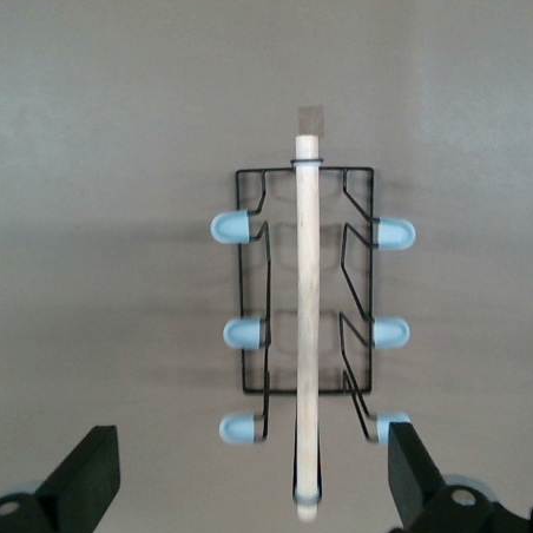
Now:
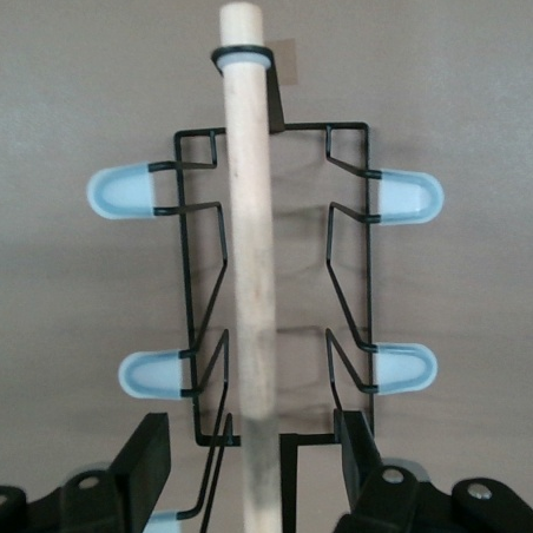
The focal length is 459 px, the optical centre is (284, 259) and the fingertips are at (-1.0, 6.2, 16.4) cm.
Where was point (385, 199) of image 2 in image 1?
[381, 235]
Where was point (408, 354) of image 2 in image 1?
[393, 324]
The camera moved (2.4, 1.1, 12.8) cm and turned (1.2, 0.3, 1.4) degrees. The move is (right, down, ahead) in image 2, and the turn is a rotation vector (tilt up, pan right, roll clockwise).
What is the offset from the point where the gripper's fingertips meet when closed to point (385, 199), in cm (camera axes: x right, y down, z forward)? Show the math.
In image 1: (381, 235)
Lens distortion: small
Corrected for the turn = (381, 235) rotated by (-1.2, -0.3, -1.4) degrees = (378, 242)
Shift in y = 242 - 199 = 43 px
Pixels from centre = 242 - 259 = -17 px
Depth = (focal length * move down - pixels from centre * move ahead) / shift = (459 * 1.1 - (-17) * 12.8) / 43 = (504.9 - (-217.6)) / 43 = 722.5 / 43 = 16.8 cm
Right of the camera = (x - centre x) * depth / focal length = (385 - 284) * 16.8 / 459 = 3.7 cm
Down from the camera = (y - centre y) * depth / focal length = (199 - 259) * 16.8 / 459 = -2.2 cm
From the fingertips = (right, down, depth) - fingertips = (3.7, -2.2, 16.8) - (-1.0, 6.2, 16.4) = (4.7, -8.4, 0.4) cm
Would closing now pinch that exact spot? no
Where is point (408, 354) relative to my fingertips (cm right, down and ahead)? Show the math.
In image 1: (393, 324)
Lens distortion: small
Corrected for the turn = (393, 324) rotated by (-1.2, -0.3, -1.4) degrees = (392, 331)
Shift in y = 331 - 354 = -23 px
Pixels from centre = 331 - 259 = 72 px
Depth = (focal length * move down - pixels from centre * move ahead) / shift = (459 * 1.1 - 72 * 12.8) / (-23) = (504.9 - 921.6) / (-23) = -416.7 / (-23) = 18.1 cm
Right of the camera = (x - centre x) * depth / focal length = (408 - 284) * 18.1 / 459 = 4.9 cm
Down from the camera = (y - centre y) * depth / focal length = (354 - 259) * 18.1 / 459 = 3.7 cm
From the fingertips = (right, down, depth) - fingertips = (4.9, 3.7, 18.1) - (-1.0, 6.2, 16.4) = (5.9, -2.5, 1.7) cm
Would closing now pinch that exact spot? no
